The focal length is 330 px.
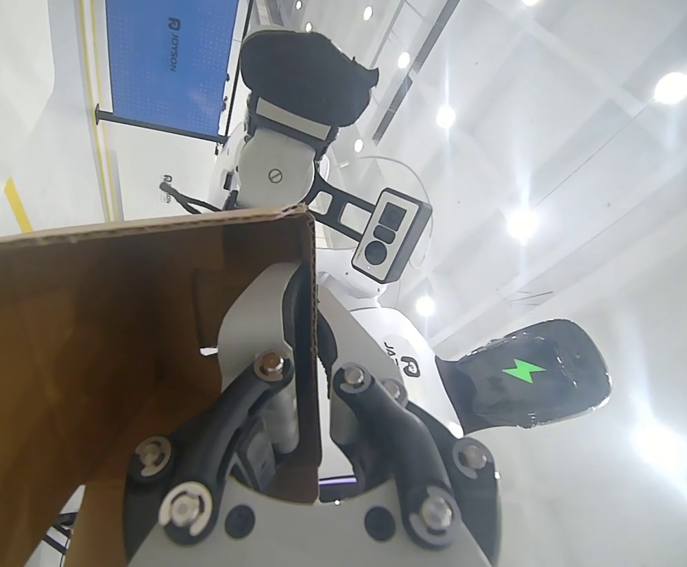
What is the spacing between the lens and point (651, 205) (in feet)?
11.660

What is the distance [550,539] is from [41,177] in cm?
540.5

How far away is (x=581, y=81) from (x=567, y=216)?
1.515 metres

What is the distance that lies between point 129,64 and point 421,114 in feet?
14.160

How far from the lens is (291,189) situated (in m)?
0.207

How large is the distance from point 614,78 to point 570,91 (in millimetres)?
443

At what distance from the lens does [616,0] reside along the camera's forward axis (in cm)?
336.5

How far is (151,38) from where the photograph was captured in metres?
2.325

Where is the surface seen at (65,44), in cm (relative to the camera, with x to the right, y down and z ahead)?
(-178.7, -156.0, 185.7)

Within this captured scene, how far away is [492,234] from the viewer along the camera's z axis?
189.18 inches

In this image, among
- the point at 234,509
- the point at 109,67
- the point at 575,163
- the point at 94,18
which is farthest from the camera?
the point at 575,163

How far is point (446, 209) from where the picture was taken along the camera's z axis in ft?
17.328

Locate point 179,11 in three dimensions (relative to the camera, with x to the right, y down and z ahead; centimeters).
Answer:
(-119.8, -200.6, 224.5)

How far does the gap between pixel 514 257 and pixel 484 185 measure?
1104mm

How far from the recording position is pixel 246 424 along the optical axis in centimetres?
7.7

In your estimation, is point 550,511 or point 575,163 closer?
point 550,511

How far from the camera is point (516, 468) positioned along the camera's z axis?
395.9 cm

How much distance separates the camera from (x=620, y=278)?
3.655 m

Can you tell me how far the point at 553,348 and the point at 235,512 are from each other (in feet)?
2.022

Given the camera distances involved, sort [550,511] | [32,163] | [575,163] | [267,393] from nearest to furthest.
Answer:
1. [267,393]
2. [32,163]
3. [550,511]
4. [575,163]

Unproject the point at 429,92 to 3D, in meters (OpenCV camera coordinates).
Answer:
(1.341, -2.971, 5.226)

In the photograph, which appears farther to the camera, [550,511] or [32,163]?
[550,511]

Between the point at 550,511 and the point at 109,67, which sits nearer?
the point at 109,67
